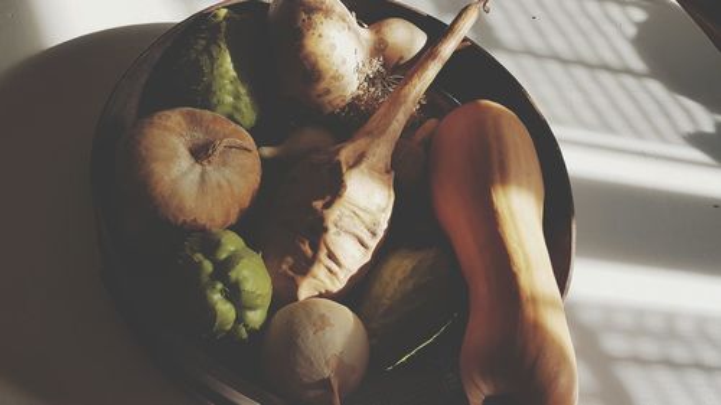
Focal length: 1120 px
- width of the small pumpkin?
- 11.4 centimeters.
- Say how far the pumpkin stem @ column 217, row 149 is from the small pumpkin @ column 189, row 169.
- 2.7 centimeters.
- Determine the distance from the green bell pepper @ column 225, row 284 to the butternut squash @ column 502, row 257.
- 23.2 centimeters.
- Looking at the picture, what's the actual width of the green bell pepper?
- 6.5 centimeters.
